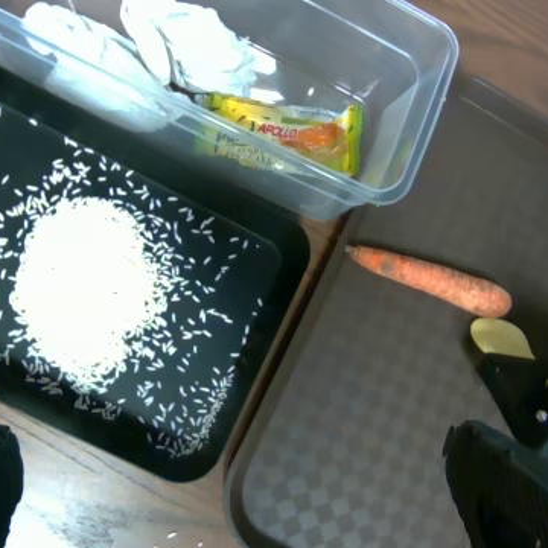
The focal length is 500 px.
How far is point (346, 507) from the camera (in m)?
0.355
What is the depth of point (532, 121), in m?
0.427
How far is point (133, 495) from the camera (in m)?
0.335
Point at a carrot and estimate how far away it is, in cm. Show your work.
Location: (468, 291)
Edge pixels: (349, 253), (510, 307)
Size in pixels = √((510 − 349)² + (307 − 253)²) = 170 px
Physical size ≈ 13.5 cm
Depth = focal length × physical size / size in pixels = 500 × 13.5 / 170 = 39.7 cm
